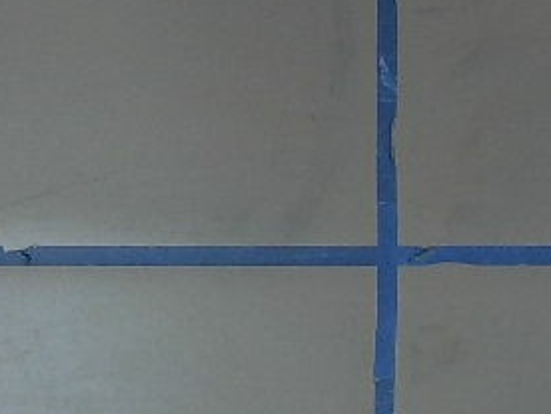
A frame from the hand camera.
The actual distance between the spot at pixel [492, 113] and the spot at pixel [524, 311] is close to 10.0 cm.
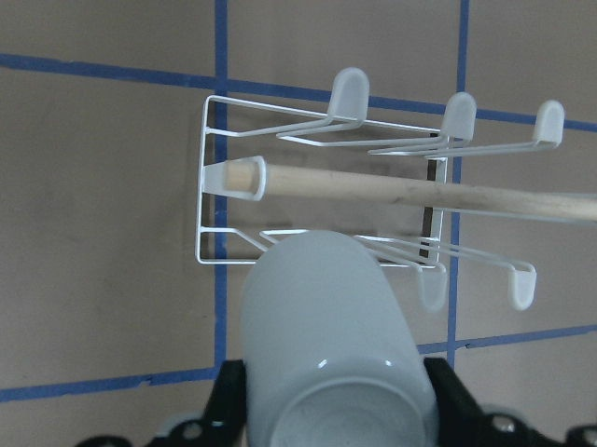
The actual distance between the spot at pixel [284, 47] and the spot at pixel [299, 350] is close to 30.2 cm.
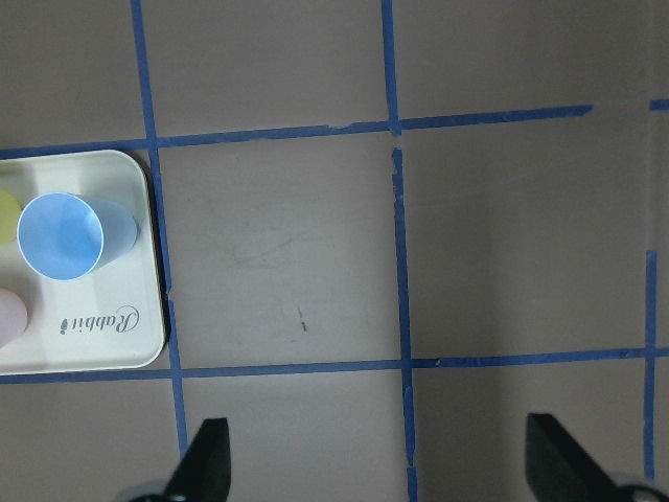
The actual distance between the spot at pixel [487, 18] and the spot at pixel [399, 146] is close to 14.0 cm.
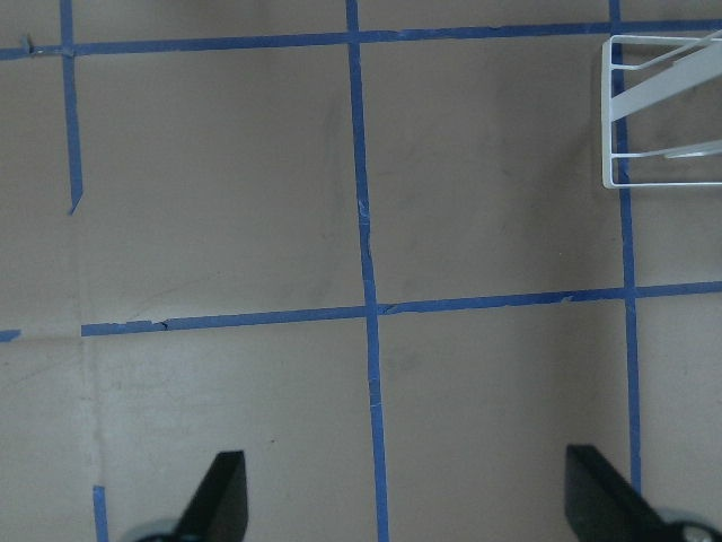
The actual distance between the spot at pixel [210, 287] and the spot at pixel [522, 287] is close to 27.7 cm.
